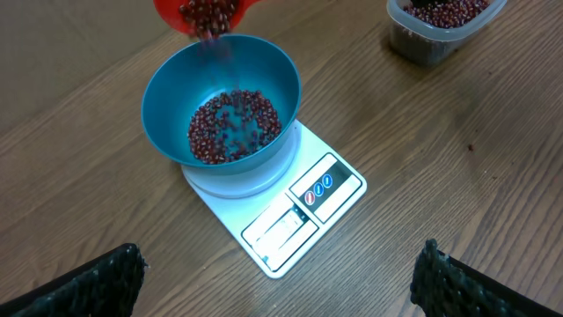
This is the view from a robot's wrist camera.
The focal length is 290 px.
| TCP lateral offset to the white scale located at (278, 203) | Left 0.4 centimetres. |
| TCP lateral offset to the red scoop located at (182, 26) | Left 7.7 centimetres. |
| TCP lateral offset to the blue bowl located at (241, 62) | Left 5.1 centimetres. |
| the red scoop located at (182, 26) height off gripper centerline, wrist view | Up 6.7 centimetres. |
| estimated depth of the blue bowl located at (241, 62) | 35.3 centimetres. |
| the blue bowl located at (241, 62) height off gripper centerline, wrist view | Up 2.4 centimetres. |
